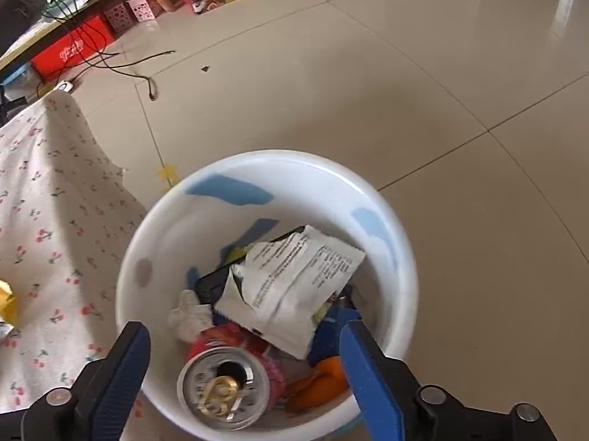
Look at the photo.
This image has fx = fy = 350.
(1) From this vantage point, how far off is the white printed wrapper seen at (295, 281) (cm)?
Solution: Roughly 23.9 centimeters from the viewpoint.
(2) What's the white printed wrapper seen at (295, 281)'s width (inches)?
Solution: About 2.7 inches across.
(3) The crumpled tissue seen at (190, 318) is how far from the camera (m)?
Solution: About 0.260 meters from the camera.
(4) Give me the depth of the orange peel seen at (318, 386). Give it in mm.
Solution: Close to 218 millimeters.
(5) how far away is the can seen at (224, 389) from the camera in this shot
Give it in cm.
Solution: Maybe 17.3 centimeters.
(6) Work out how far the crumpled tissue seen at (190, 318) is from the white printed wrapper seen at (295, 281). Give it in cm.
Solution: I get 8.5 centimeters.
